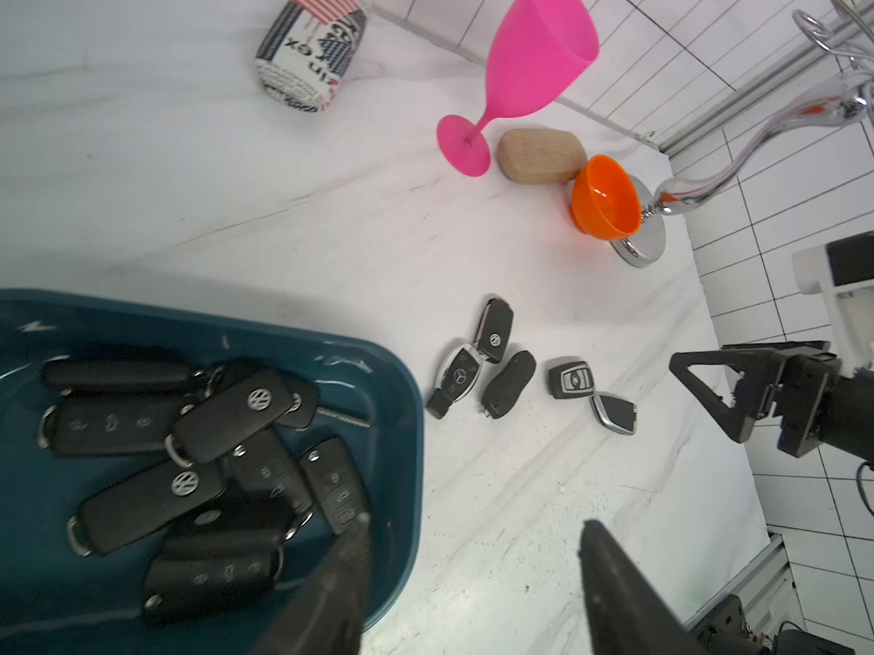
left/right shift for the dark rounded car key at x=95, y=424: 20 cm left.
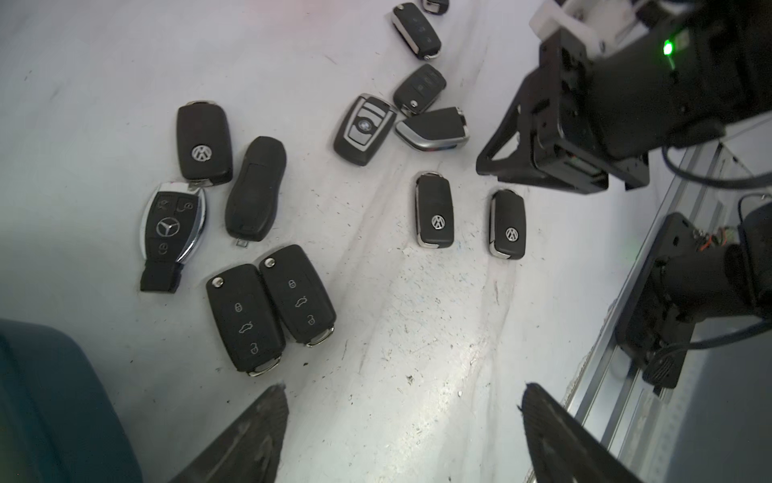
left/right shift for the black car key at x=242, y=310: 10 cm left.
